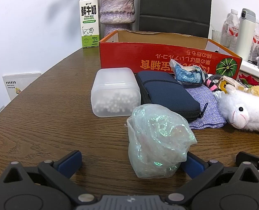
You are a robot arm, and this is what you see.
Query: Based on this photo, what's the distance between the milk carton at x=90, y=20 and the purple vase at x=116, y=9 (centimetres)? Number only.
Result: 12.2
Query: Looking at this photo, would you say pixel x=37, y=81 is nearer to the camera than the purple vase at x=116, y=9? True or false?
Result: true
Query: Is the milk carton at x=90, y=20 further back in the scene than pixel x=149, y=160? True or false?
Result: true
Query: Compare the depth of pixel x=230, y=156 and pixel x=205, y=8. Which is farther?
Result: pixel x=205, y=8
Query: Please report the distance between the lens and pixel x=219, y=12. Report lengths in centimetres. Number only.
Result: 48.6
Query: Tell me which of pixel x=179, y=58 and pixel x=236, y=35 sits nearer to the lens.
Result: pixel x=179, y=58
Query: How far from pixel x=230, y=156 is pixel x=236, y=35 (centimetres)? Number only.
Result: 57.6
